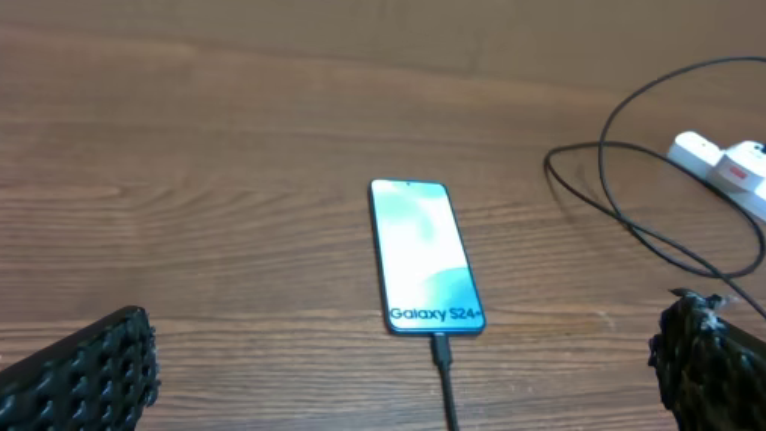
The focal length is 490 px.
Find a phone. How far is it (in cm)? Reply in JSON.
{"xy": [429, 294], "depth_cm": 37.5}
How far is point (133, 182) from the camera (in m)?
0.41
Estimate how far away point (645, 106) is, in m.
0.74
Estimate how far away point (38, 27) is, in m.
0.55
